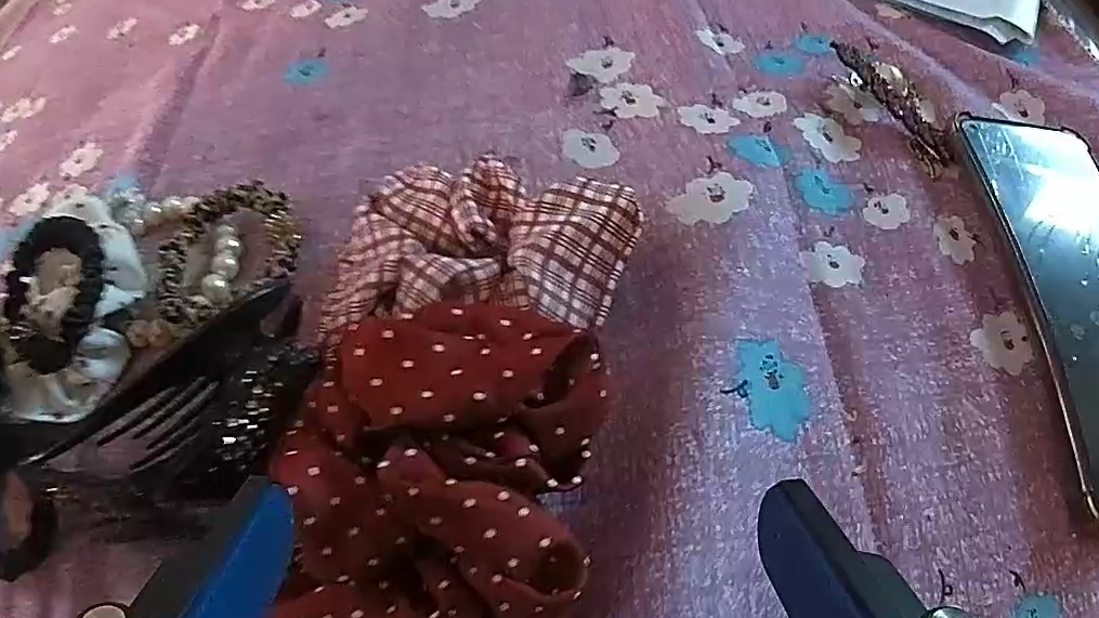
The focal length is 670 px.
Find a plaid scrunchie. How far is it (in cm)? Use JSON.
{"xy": [493, 236], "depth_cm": 18.2}
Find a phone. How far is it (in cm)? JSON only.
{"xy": [1090, 313], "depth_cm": 15.9}
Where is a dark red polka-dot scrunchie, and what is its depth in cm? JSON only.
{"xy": [452, 476], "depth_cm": 13.5}
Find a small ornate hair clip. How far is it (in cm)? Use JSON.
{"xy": [902, 109], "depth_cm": 22.1}
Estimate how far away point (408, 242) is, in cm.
18.3
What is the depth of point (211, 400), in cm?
16.1
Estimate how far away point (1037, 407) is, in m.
0.156
